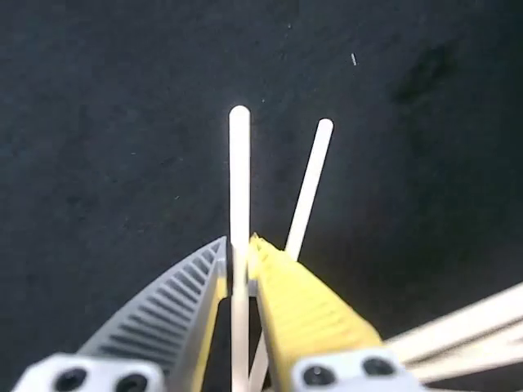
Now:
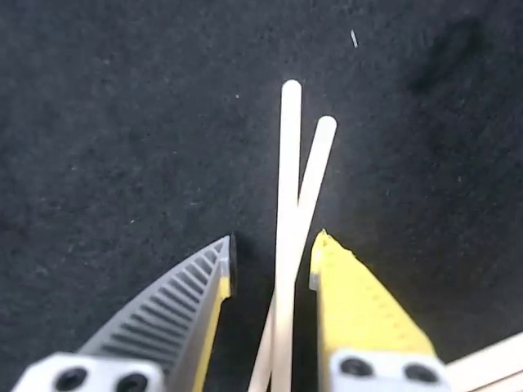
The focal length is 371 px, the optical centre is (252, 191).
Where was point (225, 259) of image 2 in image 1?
moved
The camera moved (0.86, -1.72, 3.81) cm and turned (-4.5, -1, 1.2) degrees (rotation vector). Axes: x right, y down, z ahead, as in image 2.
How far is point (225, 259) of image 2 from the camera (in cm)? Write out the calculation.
In image 1: it moved, so can't triangulate
Depth ≈ 11.1 cm
